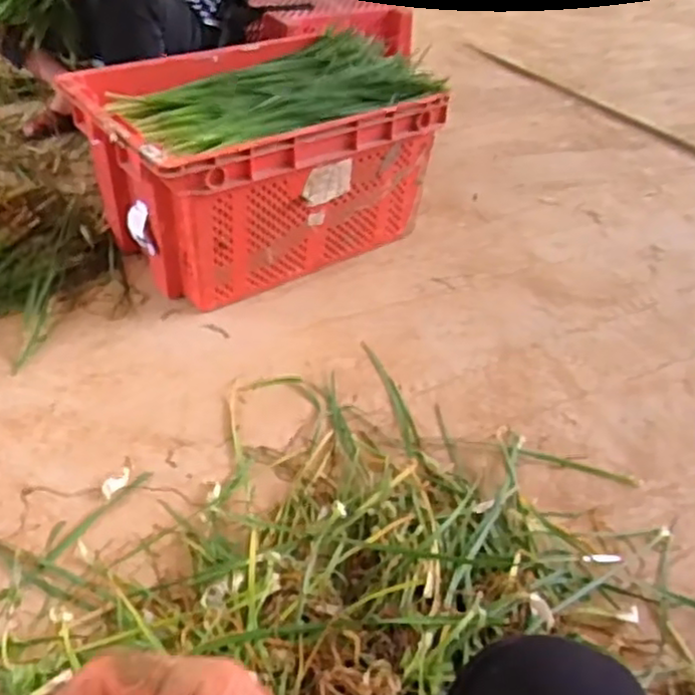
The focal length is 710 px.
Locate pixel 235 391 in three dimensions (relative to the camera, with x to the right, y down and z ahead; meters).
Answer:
(-0.173, 0.067, 1.093)

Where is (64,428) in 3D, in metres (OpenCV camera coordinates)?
(-0.409, 0.117, 1.025)

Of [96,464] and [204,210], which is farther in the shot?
[204,210]

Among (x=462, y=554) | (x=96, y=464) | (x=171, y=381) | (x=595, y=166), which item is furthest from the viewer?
(x=595, y=166)

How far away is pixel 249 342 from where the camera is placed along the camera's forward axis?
118.3 cm

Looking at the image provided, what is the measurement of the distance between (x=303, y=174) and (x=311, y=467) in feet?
1.661

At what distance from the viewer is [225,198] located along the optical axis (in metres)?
1.126

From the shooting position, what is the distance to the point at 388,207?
1.388 m

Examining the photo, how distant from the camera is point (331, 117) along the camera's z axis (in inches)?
46.96

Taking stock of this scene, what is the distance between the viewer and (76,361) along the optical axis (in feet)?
3.668

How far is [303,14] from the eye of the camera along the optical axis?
1.599 meters

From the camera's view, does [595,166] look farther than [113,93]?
Yes

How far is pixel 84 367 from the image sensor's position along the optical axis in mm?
1114

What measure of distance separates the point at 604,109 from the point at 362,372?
4.454 feet

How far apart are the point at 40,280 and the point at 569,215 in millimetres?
1049

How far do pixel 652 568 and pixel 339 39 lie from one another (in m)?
1.137

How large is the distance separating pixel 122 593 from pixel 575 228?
3.630ft

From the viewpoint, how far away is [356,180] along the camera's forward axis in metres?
1.280

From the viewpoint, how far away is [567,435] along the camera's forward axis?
109.9cm

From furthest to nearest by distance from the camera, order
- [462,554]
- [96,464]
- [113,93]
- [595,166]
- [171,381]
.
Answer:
[595,166] > [113,93] > [171,381] > [96,464] > [462,554]

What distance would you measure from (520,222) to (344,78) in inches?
18.83

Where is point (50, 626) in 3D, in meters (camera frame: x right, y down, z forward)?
(-0.332, 0.312, 0.793)

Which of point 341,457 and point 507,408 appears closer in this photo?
point 341,457
